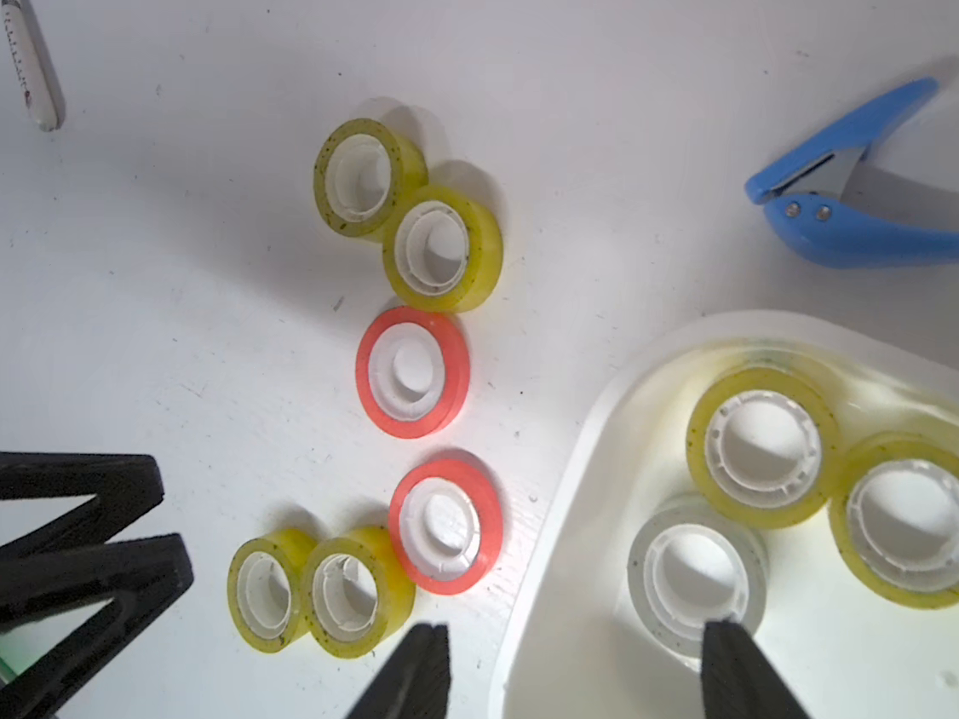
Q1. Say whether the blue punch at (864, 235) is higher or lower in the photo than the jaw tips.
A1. The blue punch at (864, 235) is higher in the photo.

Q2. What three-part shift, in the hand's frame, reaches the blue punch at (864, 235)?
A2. Right: 3 inches, then up: 1 inch, then forward: 4 inches.

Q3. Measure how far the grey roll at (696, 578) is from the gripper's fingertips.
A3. Approximately 5 inches.

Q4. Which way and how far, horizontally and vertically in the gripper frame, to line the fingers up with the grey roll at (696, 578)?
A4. Aligning the claw with the grey roll at (696, 578) in the gripper's frame takes 2 inches to the right and 3 inches down.

